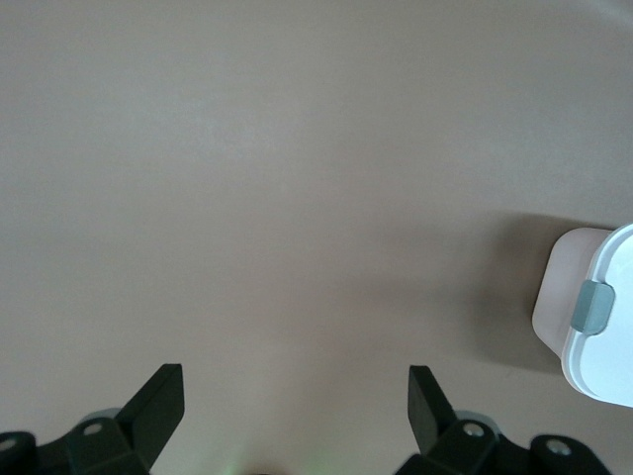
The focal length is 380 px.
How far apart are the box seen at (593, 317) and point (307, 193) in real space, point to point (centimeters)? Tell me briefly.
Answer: 41.6 cm or so.
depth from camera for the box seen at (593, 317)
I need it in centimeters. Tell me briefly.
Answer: It's about 46.6 cm away.
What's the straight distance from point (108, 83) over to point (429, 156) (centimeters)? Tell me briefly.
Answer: Somewhere around 50.3 cm.
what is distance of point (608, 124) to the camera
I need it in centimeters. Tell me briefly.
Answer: 57.5 cm, roughly.
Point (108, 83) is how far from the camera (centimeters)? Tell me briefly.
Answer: Maybe 57.8 cm.
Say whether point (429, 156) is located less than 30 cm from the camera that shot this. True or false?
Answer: false
